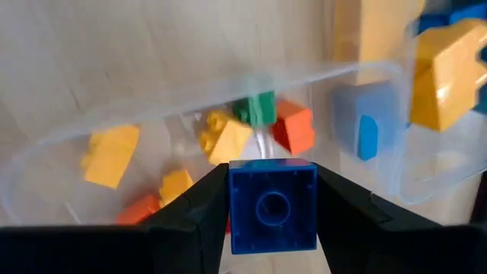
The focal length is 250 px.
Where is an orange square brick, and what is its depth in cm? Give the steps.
Position in the image: (293, 132)
Edge pixels: (288, 151), (300, 105)
Apparent size = √((300 − 288)² + (151 − 105)²) = 48 px
True size ≈ 3.5 cm
Depth = focal length × true size / apparent size = 250 × 3.5 / 48 = 18.2 cm
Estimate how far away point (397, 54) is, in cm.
18.3
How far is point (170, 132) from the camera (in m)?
0.188
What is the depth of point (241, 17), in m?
0.175
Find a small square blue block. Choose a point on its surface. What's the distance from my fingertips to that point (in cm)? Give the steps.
Where the fingertips would meet: at (266, 179), depth ≈ 10.9 cm
Small square blue block: at (271, 183), depth ≈ 9.0 cm
Ahead = object depth − fingertip depth = 9.0 − 10.9 = -1.9 cm
Right of the fingertips ≈ 0.0 cm
Down from the fingertips ≈ -0.2 cm
Distance = √(ahead² + right² + down²) = √((-1.9)² + 0.0² + (-0.2)²) = 1.9 cm
